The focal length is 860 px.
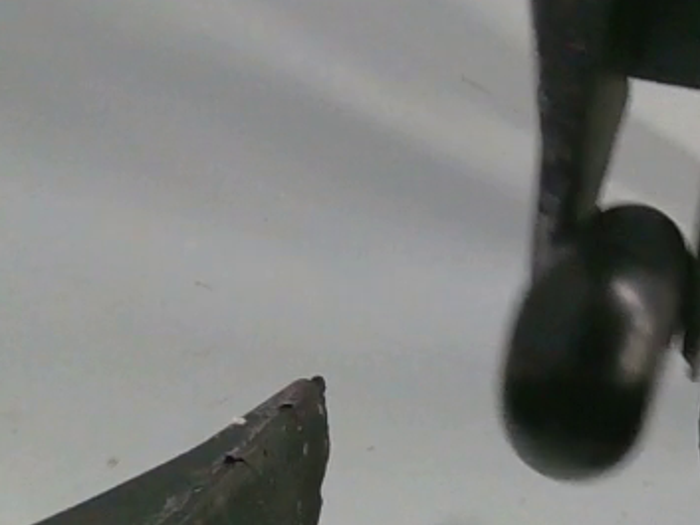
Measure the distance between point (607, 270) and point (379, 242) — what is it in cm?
39.4

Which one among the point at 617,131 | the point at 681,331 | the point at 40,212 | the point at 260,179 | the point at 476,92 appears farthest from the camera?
the point at 476,92

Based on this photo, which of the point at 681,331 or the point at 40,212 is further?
the point at 40,212

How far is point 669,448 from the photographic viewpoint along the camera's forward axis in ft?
1.636

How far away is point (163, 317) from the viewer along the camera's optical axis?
0.479 meters

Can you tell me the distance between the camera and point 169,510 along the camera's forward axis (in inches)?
3.63

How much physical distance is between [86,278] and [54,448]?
0.091m

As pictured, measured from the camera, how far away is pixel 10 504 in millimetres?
424

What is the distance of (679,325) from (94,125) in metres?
0.435

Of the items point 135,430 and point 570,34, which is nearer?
point 570,34

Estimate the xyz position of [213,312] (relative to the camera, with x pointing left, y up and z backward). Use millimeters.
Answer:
(71, -27, -486)

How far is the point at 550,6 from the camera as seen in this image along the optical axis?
15.6 centimetres

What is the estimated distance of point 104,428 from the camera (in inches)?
17.60

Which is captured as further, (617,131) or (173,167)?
(173,167)

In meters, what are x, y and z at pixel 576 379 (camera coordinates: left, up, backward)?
(-0.033, -0.017, -0.120)

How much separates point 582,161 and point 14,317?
1.227 feet

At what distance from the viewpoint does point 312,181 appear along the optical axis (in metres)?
0.536

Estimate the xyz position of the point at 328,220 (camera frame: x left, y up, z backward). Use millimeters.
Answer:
(10, 25, -526)

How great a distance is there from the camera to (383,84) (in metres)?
0.583

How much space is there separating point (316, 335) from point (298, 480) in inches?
14.11

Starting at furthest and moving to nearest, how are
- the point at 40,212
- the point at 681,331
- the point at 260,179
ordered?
1. the point at 260,179
2. the point at 40,212
3. the point at 681,331

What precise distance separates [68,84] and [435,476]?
30.8 cm

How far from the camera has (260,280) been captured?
1.638 feet
